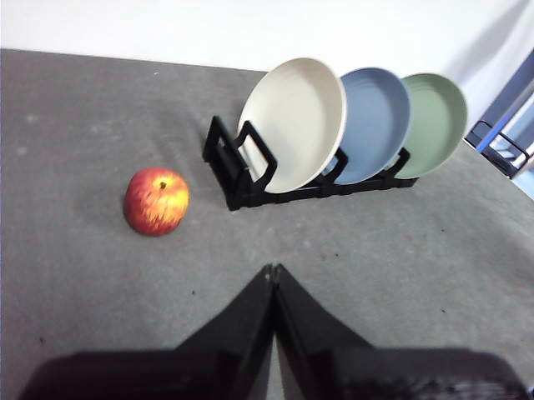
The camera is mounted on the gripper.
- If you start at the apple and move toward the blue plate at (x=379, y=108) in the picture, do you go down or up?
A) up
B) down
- A
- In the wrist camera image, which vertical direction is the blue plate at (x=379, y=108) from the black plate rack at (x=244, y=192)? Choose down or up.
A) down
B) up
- B
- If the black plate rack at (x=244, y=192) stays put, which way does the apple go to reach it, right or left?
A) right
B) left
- A
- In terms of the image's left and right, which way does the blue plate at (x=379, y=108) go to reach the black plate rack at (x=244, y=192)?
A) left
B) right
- A
